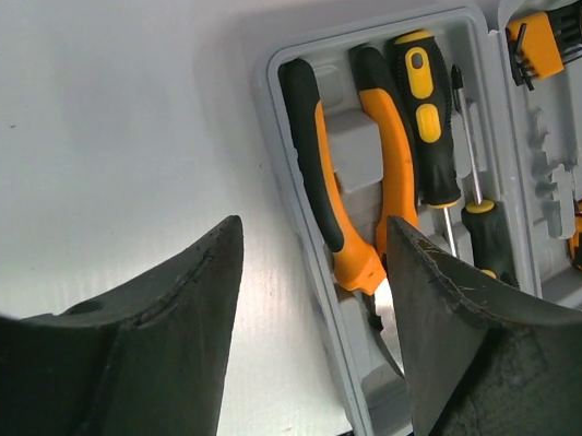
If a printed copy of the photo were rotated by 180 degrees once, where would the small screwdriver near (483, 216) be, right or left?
Left

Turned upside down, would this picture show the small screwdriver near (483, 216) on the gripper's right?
No

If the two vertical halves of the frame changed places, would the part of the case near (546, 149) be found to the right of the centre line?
No

